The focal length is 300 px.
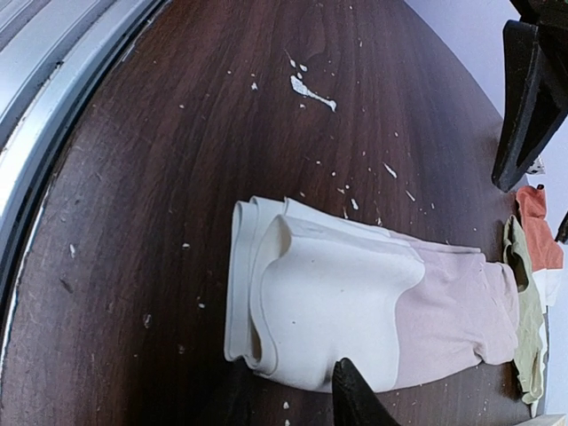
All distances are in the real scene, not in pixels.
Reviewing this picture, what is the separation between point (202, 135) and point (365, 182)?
0.090 metres

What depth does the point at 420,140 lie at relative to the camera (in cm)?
21.6

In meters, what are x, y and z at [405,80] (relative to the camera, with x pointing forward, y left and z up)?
(0.240, -0.105, 0.117)

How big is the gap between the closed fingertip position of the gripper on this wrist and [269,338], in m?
0.015

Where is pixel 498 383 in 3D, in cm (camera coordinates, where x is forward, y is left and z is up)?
(20.7, -20.1, -16.6)

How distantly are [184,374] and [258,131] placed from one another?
0.329 feet

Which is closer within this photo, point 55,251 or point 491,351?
point 55,251

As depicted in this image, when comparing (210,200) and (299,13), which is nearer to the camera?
(210,200)

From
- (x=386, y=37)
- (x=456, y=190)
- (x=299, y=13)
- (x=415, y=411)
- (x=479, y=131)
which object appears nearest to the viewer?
(x=415, y=411)

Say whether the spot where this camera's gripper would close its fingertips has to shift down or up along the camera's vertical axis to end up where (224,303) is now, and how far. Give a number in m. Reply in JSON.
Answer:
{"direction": "up", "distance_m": 0.023}

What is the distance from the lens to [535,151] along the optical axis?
0.332ft

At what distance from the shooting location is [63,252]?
2.89 inches

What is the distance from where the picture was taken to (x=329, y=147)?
0.152 metres

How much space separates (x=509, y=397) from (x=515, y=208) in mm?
273

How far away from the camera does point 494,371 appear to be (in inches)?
8.08

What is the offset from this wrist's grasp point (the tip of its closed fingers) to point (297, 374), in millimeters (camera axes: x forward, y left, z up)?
(4, -2, -3)

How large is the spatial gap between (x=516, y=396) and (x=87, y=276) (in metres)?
0.409

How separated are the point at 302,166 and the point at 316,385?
9.3 centimetres

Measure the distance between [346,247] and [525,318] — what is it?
1.146 ft

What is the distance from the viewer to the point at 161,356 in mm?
81

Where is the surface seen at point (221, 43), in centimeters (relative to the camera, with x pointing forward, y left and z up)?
(13.2, 3.3, 8.4)

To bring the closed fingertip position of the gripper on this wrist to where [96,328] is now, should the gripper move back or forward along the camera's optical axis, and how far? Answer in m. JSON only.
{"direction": "back", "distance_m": 0.019}

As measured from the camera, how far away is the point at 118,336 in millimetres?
76

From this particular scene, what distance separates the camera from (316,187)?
5.45 inches

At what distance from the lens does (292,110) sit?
0.144 meters

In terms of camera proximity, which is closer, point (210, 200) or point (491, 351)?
point (210, 200)

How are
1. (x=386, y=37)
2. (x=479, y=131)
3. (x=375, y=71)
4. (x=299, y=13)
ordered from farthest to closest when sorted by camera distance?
(x=479, y=131) > (x=386, y=37) > (x=375, y=71) > (x=299, y=13)
